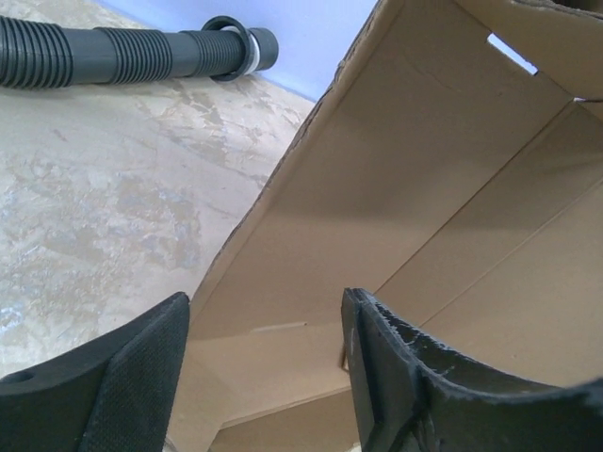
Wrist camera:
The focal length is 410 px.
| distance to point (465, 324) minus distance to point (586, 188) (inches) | 3 |
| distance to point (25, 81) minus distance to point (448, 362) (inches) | 8 |
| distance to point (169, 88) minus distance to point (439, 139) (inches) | 7 |
